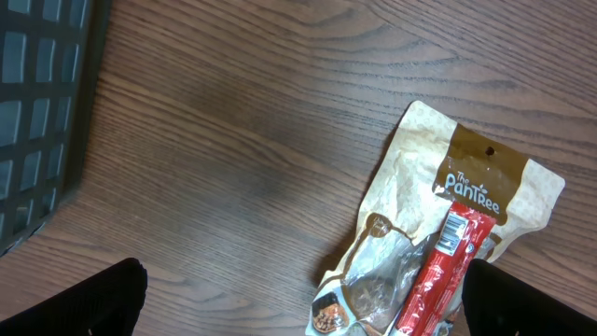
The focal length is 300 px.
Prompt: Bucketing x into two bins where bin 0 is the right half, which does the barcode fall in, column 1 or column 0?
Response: column 0

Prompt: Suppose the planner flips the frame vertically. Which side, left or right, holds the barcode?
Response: right

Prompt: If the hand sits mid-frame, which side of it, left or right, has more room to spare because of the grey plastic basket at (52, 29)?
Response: right

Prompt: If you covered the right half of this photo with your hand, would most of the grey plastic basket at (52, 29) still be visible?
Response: yes

